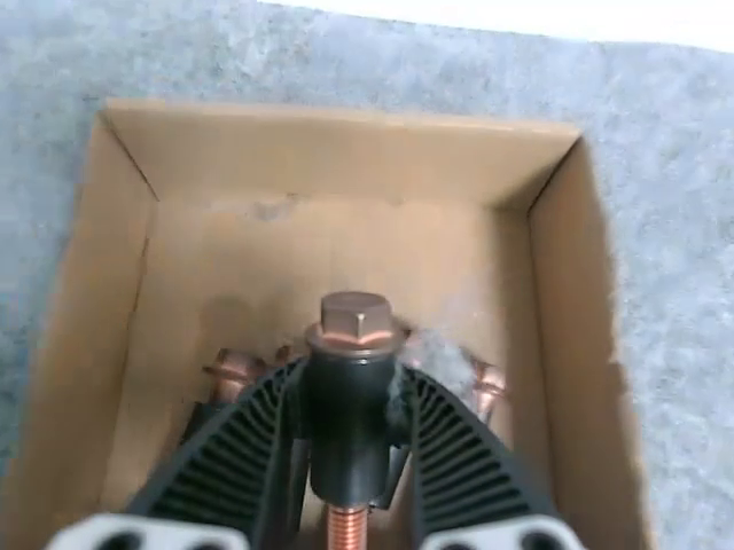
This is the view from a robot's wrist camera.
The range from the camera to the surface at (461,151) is 0.177 metres.
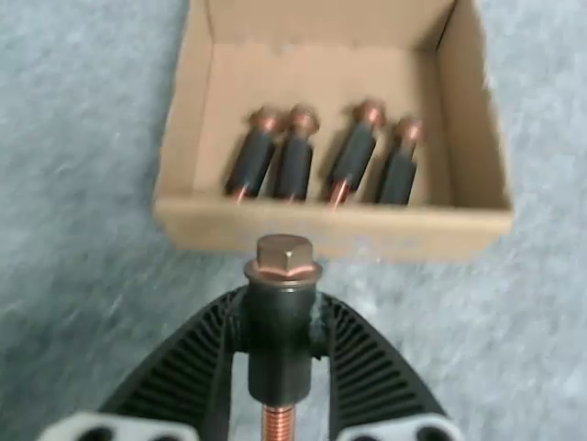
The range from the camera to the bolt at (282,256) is 0.102 metres.
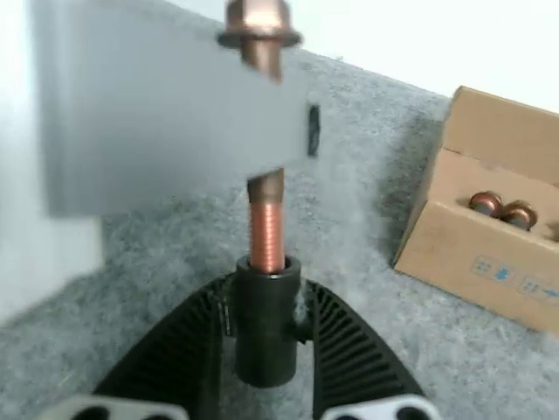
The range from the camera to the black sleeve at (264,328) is 0.105 metres.
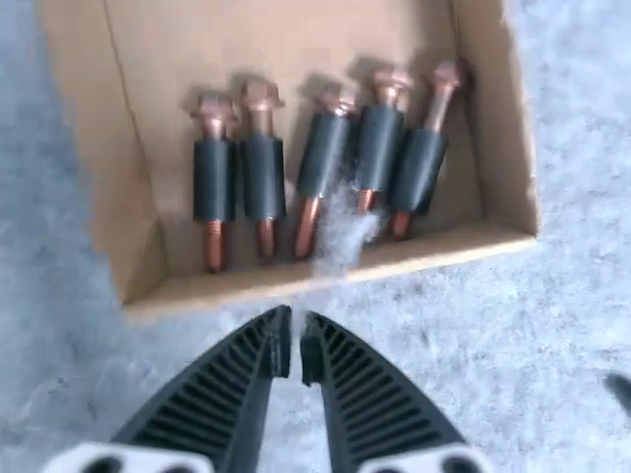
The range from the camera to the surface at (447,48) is 0.190 metres.
